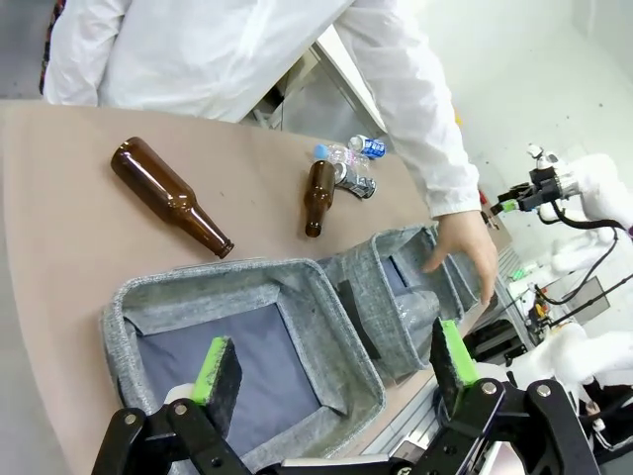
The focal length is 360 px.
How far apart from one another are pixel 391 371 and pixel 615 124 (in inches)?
133.90

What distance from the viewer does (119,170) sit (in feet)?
1.28

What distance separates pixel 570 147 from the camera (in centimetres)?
262.2

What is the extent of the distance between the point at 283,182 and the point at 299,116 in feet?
6.07

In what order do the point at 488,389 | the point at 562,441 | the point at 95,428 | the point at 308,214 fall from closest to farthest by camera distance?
the point at 562,441 < the point at 488,389 < the point at 95,428 < the point at 308,214

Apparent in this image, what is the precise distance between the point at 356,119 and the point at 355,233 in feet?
5.38

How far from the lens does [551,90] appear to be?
2.63 m

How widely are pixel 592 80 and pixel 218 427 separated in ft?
12.38

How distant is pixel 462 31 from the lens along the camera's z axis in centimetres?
200.0

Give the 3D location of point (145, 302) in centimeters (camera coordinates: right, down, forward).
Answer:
(-17.4, 6.0, 33.4)

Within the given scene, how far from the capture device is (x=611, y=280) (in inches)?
96.88

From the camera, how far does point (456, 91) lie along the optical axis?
2.75 m

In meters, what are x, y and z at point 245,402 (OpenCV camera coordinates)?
(-0.082, 0.184, 0.381)

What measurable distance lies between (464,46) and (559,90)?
1.27m

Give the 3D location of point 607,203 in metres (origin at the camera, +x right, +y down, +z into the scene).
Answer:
(0.728, -0.100, 0.680)

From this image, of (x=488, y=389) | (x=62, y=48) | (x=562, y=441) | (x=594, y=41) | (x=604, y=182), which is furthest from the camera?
(x=594, y=41)

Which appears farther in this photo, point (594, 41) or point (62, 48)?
point (594, 41)

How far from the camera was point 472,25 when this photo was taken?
197.4 cm

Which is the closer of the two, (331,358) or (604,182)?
(331,358)

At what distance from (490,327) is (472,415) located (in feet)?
9.21

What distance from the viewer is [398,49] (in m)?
0.48

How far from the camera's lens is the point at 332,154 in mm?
785
